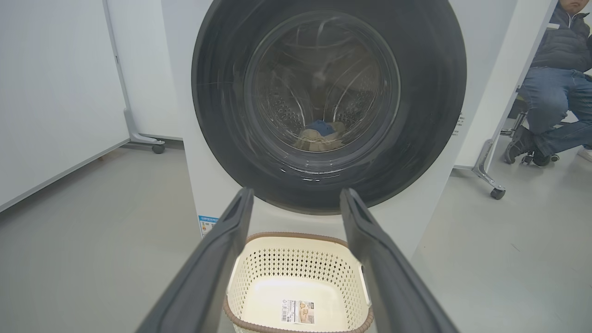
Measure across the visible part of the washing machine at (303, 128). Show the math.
Real span ≈ 57.1 cm
Edge pixels: (181, 128), (467, 128)
Apparent span = 467 - 181 = 286 px
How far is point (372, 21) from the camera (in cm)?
35.9
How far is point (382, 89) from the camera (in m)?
0.430
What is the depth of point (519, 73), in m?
0.929
